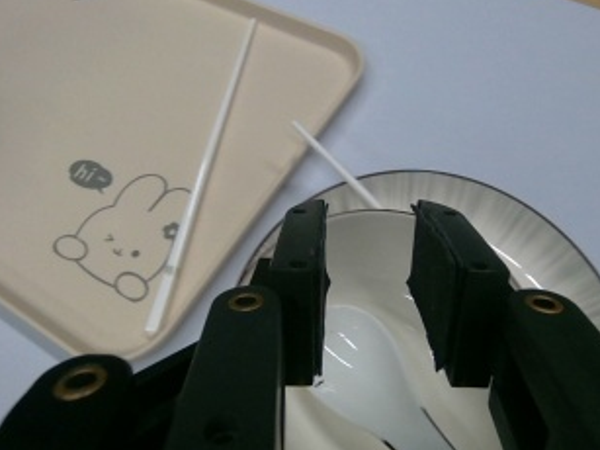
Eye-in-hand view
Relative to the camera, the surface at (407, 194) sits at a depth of 9.1 in.
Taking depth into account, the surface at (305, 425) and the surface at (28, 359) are 5.9 in apart.
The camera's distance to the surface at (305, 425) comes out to 7.7 in.
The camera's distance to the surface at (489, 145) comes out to 10.7 in.
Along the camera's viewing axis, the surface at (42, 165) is 11.3 in out.
